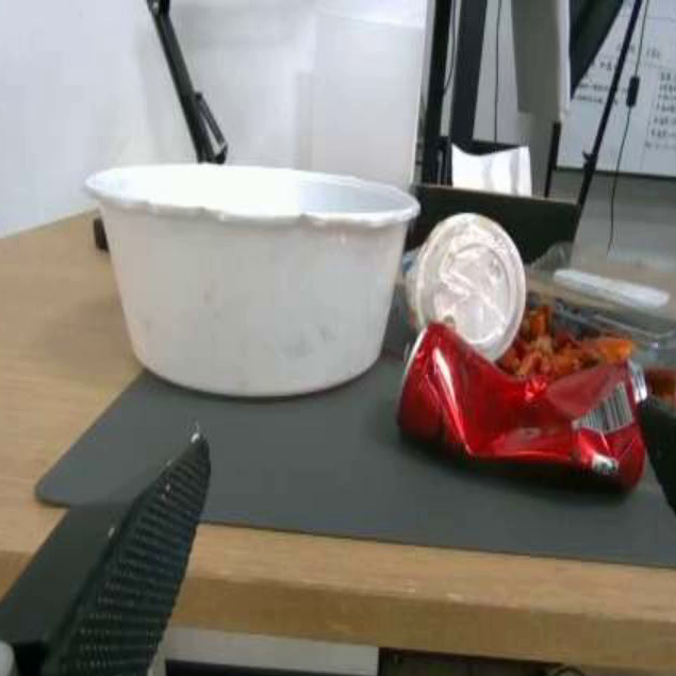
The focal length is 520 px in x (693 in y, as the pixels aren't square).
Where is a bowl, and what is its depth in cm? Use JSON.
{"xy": [254, 273], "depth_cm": 29.0}
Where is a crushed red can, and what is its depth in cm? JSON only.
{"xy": [463, 406], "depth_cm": 28.1}
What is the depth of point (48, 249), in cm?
60.7
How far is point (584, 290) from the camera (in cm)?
55.1
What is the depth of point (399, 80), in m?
0.71
